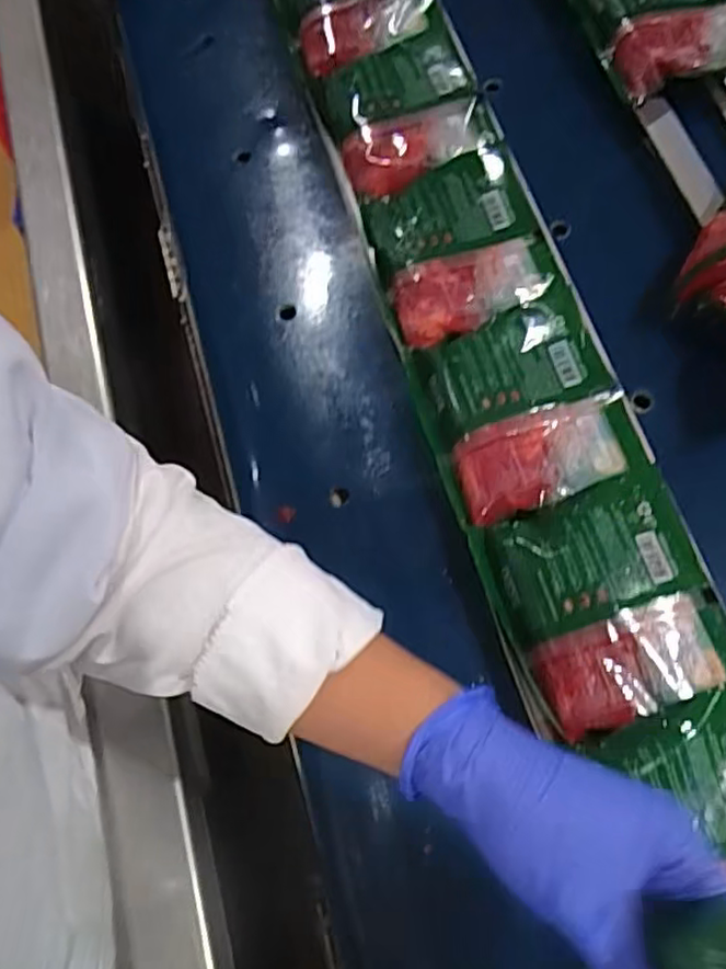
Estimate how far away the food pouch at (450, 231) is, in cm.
52.8
